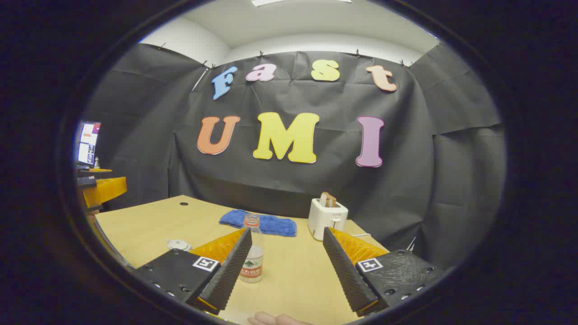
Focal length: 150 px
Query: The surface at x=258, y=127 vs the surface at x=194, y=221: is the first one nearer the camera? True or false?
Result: false
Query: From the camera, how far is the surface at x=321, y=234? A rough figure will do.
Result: 502 millimeters
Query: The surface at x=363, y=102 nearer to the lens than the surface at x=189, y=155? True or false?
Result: true
